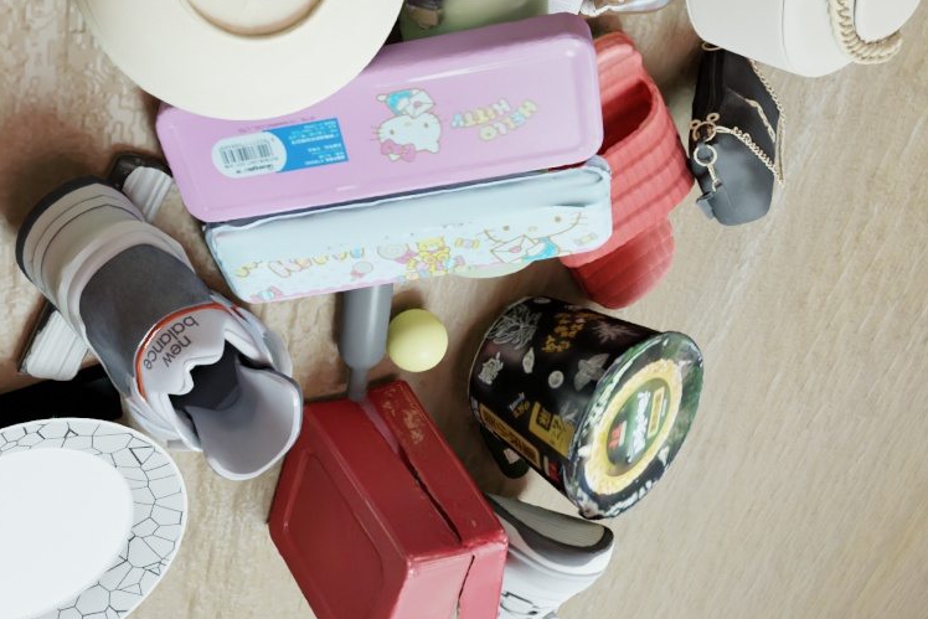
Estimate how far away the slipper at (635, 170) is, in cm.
72.8
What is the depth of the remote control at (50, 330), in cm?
58.9
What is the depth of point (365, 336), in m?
0.690
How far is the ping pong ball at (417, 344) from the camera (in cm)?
72.8
